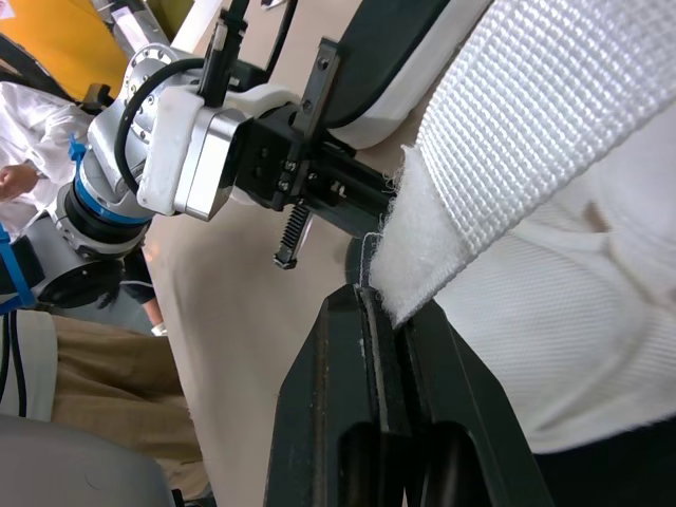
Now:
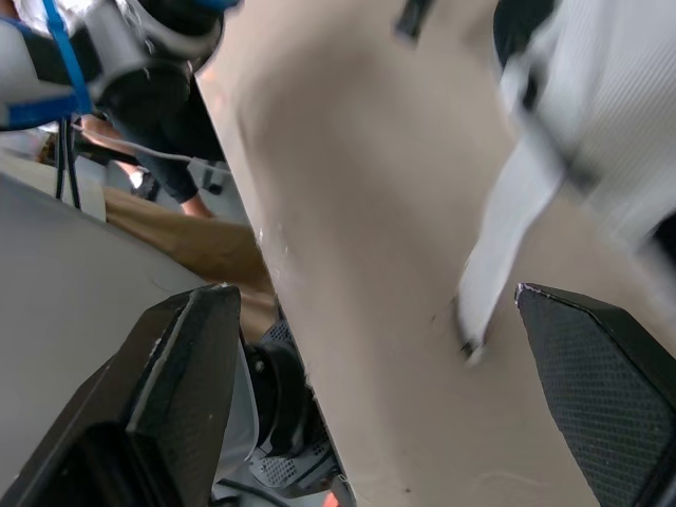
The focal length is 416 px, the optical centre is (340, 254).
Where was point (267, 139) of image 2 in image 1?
[197, 308]
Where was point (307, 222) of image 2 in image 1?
[231, 392]
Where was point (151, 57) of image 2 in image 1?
[88, 257]
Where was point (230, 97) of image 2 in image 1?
[167, 262]
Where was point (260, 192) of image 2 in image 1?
[193, 358]
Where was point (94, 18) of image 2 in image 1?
[35, 231]
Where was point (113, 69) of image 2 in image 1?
[54, 271]
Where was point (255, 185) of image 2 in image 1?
[188, 351]
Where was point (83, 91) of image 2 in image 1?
[28, 292]
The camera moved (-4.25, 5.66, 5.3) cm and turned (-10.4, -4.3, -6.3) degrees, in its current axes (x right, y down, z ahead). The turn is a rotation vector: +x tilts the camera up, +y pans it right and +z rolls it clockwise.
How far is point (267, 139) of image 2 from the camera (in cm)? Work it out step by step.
In image 1: (197, 308)
Lens distortion: small
With the camera's turn undone = (197, 308) rotated by (10.4, 4.3, 6.3) degrees = (231, 218)
Parallax in y = 218 − 139 = 79 px
Pixels from centre = 218 − 254 = -36 px
Depth = (focal length × move down − pixels from centre × move ahead) ÷ parallax = (416 × 5.66 − (-36) × 5.3) ÷ 79 = (2354.56 − (-190.8)) ÷ 79 = 2545.36 ÷ 79 = 32.2 cm
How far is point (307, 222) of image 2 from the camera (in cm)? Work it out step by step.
In image 1: (231, 392)
Lens distortion: small
With the camera's turn undone = (231, 392) rotated by (10.4, 4.3, 6.3) degrees = (258, 300)
Parallax in y = 300 − 222 = 78 px
Pixels from centre = 300 − 254 = 46 px
Depth = (focal length × move down − pixels from centre × move ahead) ÷ parallax = (416 × 5.66 − 46 × 5.3) ÷ 78 = (2354.56 − 243.8) ÷ 78 = 2110.76 ÷ 78 = 27.1 cm
